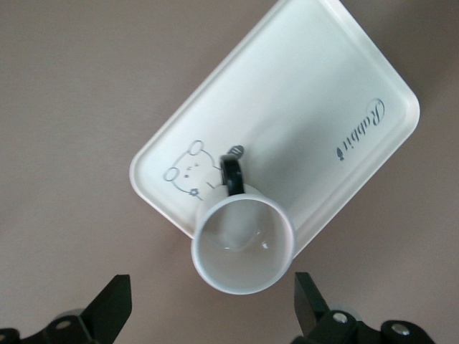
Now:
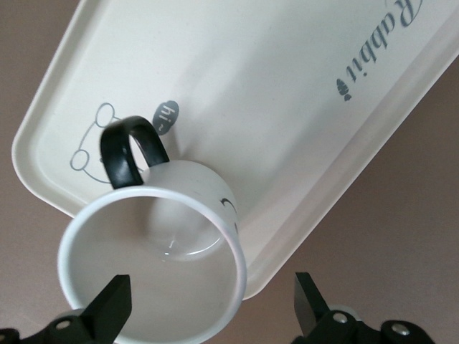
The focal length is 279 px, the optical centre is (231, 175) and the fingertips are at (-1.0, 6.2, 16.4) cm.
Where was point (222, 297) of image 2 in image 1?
[274, 265]
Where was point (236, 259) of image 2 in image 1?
[291, 237]
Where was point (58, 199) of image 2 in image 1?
[152, 199]
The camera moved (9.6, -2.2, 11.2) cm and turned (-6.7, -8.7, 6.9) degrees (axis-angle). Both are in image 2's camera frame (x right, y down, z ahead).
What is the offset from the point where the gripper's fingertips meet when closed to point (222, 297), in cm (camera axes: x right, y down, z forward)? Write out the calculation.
In image 1: (274, 265)
Lens distortion: small
Without the rotation = (274, 265) rotated by (6.7, 8.7, -6.9) degrees = (326, 224)
Disparity in x = 326 − 222 = 104 px
Pixels from centre = 326 − 231 = 95 px
Depth = (focal length × move right − pixels from centre × move ahead) ÷ disparity = (279 × 9.6 − 95 × 11.2) ÷ 104 = (2678.4 − 1064) ÷ 104 = 1614.4 ÷ 104 = 15.5 cm
Right of the camera = (x − centre x) × depth ÷ focal length = (222 − 231) × 15.5 ÷ 279 = -0.5 cm
Down from the camera = (y − centre y) × depth ÷ focal length = (297 − 175) × 15.5 ÷ 279 = 6.8 cm
From the fingertips = (right, down, depth) − fingertips = (-0.5, 6.8, 15.5) − (-1.0, 6.2, 16.4) = (0.5, 0.6, -0.9) cm
Between the fingers? yes
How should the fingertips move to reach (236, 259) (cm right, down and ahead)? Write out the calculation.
In image 1: (291, 237)
Lens distortion: small
Without the rotation = (291, 237) rotated by (6.7, 8.7, -6.9) degrees = (341, 195)
Disparity in x = 341 − 236 = 105 px
Pixels from centre = 341 − 231 = 110 px
Depth = (focal length × move right − pixels from centre × move ahead) ÷ disparity = (279 × 9.6 − 110 × 11.2) ÷ 105 = (2678.4 − 1232) ÷ 105 = 1446.4 ÷ 105 = 13.8 cm
Right of the camera = (x − centre x) × depth ÷ focal length = (236 − 231) × 13.8 ÷ 279 = 0.2 cm
Down from the camera = (y − centre y) × depth ÷ focal length = (259 − 175) × 13.8 ÷ 279 = 4.2 cm
From the fingertips = (right, down, depth) − fingertips = (0.2, 4.2, 13.8) − (-1.0, 6.2, 16.4) = (1.2, -2.0, -2.6) cm
Between the fingers? no
